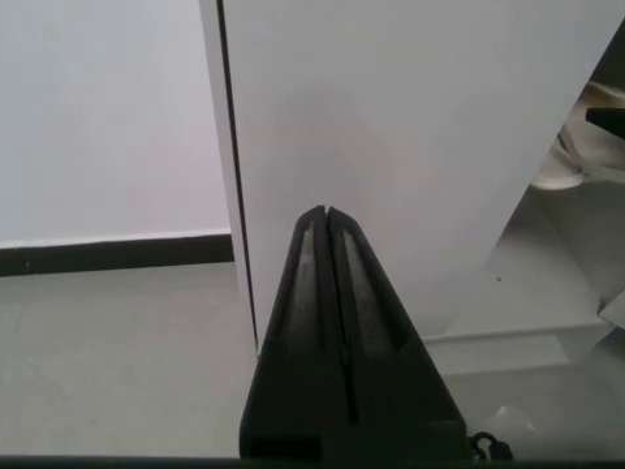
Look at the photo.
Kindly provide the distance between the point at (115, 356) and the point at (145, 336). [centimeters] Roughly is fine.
It comes to 5 cm.

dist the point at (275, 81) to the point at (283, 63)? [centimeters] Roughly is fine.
Around 1 cm, point to point.

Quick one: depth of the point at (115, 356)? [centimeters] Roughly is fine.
Somewhere near 60 cm.

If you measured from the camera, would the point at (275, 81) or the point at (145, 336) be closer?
The point at (275, 81) sits closer.

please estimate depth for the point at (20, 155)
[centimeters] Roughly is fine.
Its depth is about 52 cm.

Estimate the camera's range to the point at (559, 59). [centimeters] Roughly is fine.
The camera is 26 cm from the point at (559, 59).

